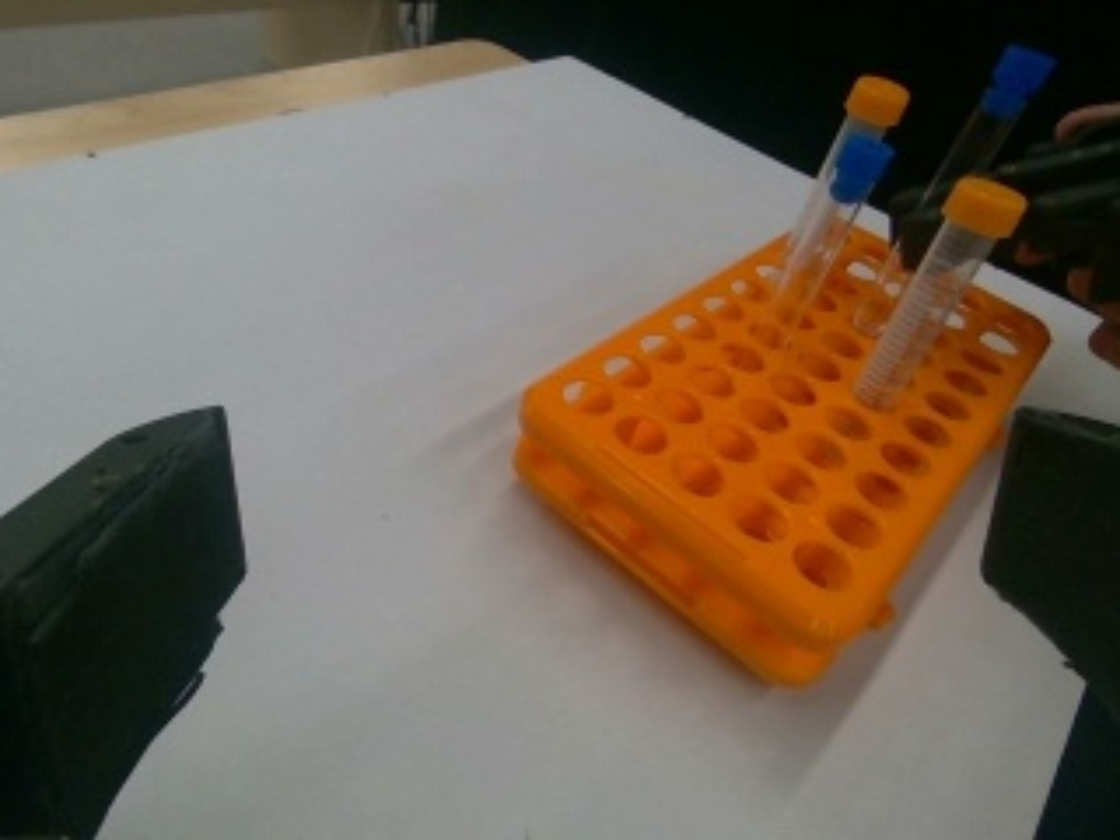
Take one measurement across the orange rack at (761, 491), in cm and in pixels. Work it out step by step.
Actual size ≈ 12.3 cm
Edge pixels: (620, 334), (937, 520)
Size in pixels = √((937 - 620)² + (520 - 334)²) = 368 px
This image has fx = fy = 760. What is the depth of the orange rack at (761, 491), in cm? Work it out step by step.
Depth = focal length · actual size / size in pixels = 760 · 12.3 / 368 = 25.4 cm
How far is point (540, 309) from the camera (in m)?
0.370
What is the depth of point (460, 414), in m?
0.308
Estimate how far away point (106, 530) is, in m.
0.066
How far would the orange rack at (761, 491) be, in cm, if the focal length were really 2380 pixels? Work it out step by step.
Depth = focal length · actual size / size in pixels = 2380 · 12.3 / 368 = 79.5 cm
